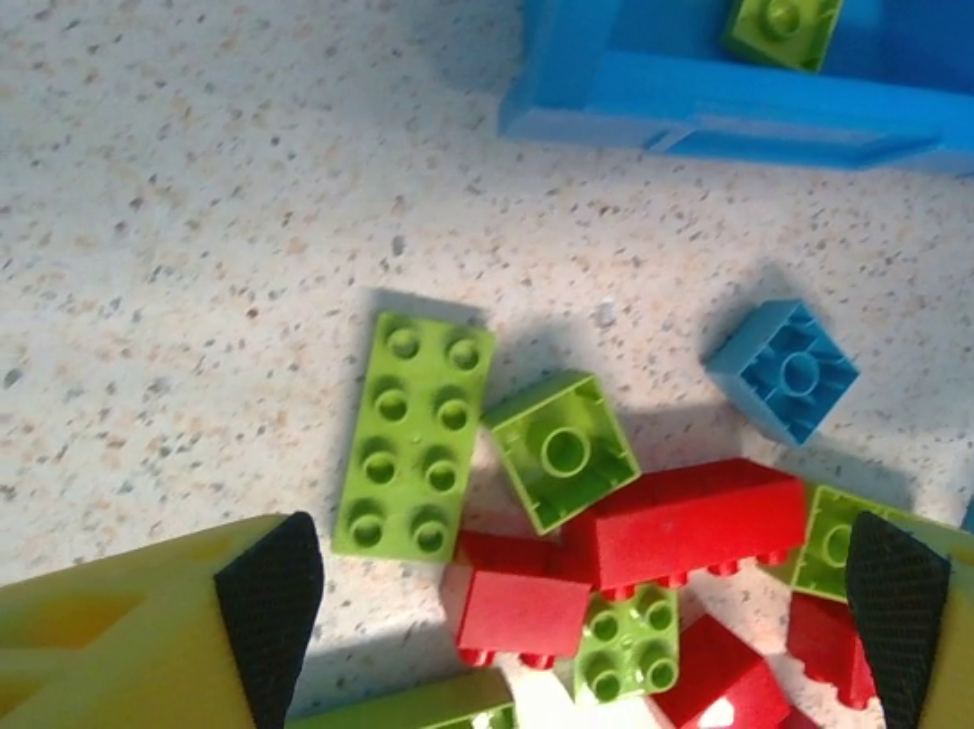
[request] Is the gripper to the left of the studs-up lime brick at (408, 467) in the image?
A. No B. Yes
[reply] A. No
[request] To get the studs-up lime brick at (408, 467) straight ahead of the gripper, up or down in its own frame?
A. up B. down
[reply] B. down
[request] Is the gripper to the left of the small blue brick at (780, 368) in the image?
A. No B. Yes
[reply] B. Yes
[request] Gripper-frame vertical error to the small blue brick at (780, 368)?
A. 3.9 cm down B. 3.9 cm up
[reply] A. 3.9 cm down
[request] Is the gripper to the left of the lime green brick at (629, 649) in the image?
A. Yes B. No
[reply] A. Yes
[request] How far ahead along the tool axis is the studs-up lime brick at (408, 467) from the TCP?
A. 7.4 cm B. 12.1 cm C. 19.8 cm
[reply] A. 7.4 cm
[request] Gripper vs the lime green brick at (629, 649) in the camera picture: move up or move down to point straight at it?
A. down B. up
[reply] A. down
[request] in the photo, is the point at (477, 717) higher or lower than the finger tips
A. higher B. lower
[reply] B. lower
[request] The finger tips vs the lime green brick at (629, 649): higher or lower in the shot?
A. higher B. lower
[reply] A. higher
